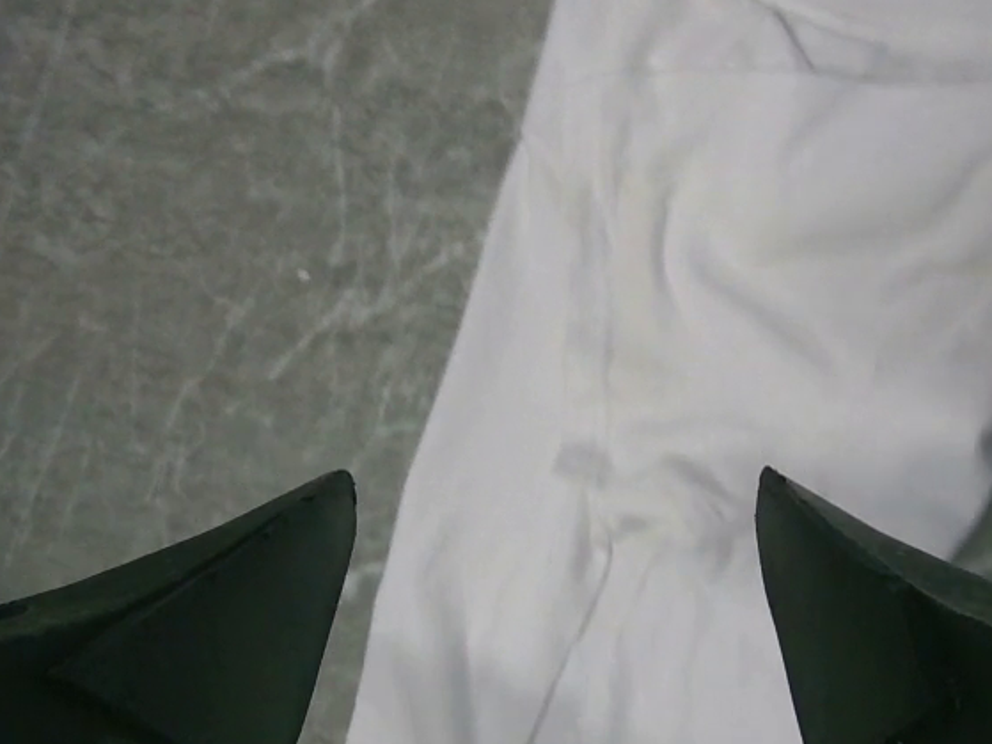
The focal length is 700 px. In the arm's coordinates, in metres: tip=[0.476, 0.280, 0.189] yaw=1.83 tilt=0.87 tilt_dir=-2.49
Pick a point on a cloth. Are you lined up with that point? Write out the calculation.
Cloth: at (794, 244)
Going straight down, the gripper lands at: (730, 412)
Gap right in the image ≈ 0.025 m
Gap up in the image ≈ 0.072 m
Image right, in the arm's axes = (cos(yaw), sin(yaw)) = (cos(1.83), sin(1.83)) = (-0.256, 0.967)
Image up, in the arm's axes = (-sin(yaw), cos(yaw)) = (-0.967, -0.256)
Move = gap right × image right + gap up × image up = 0.025 × (-0.256, 0.967) + 0.072 × (-0.967, -0.256) = (-0.076, 0.006) m
New position = tip + move = (0.476, 0.280) + (-0.076, 0.006) = (0.400, 0.286) m
Distance to move = √((-0.076)² + 0.006²) = 0.076 m
Lined up (within 0.02 m)? 0.076 ≥ 0.02, so no
